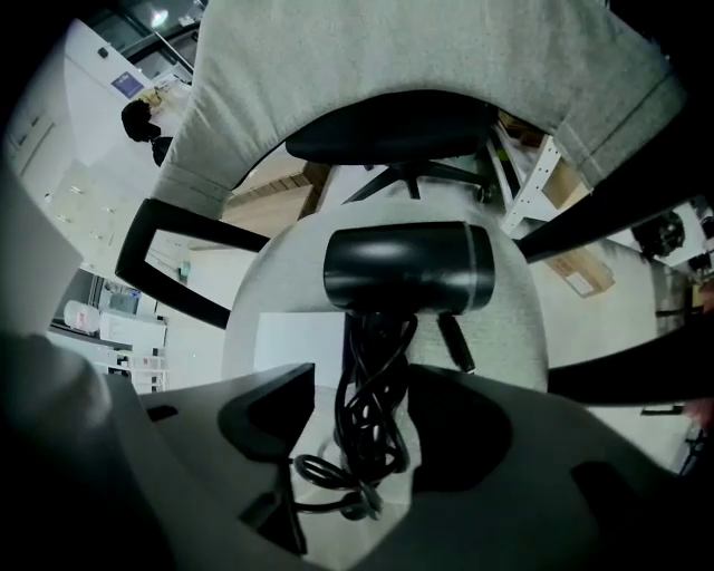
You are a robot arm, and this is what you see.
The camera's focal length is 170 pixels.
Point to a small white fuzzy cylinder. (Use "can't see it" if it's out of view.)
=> can't see it
Where along the depth axis is the grey chair seat at <508, 325>, counting from the camera? Tell me briefly. (Use "can't see it" if it's out of view.)
=> 4.6 in or so.
